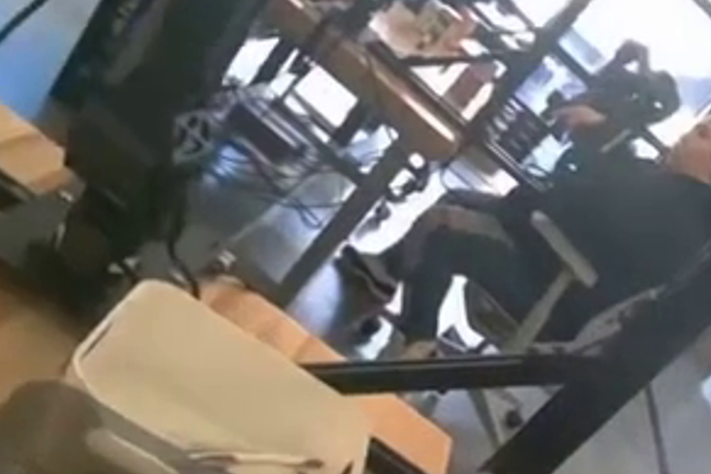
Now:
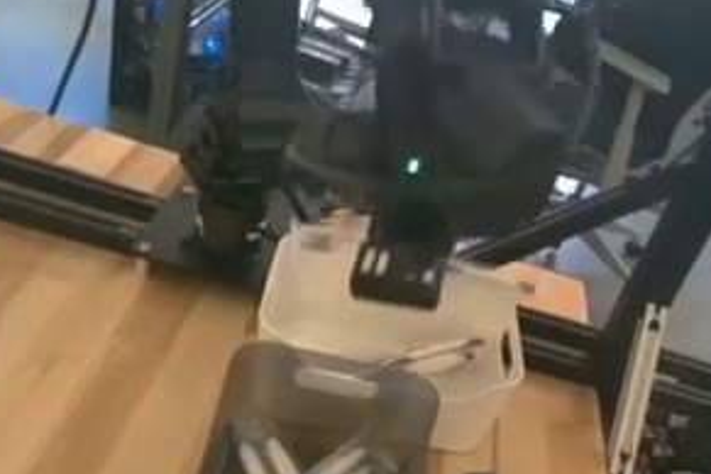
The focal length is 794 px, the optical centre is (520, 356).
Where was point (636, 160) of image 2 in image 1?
[544, 336]
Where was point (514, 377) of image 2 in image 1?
out of view
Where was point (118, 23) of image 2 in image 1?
[93, 26]
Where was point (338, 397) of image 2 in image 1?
out of view
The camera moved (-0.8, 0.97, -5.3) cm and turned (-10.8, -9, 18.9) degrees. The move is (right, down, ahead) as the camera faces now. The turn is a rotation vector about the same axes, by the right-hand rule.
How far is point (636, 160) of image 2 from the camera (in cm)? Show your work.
Match in image 1: (544, 336)
Lens distortion: small
With the camera's turn undone = (544, 336) rotated by (10.8, 9, -18.9) degrees = (637, 156)
Parallax in y = 156 − 160 = -4 px, too small to triangulate
Estimated depth ≈ 229.4 cm
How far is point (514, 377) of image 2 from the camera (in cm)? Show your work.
Match in image 1: out of view, so can't triangulate
Estimated depth ≈ 59.5 cm
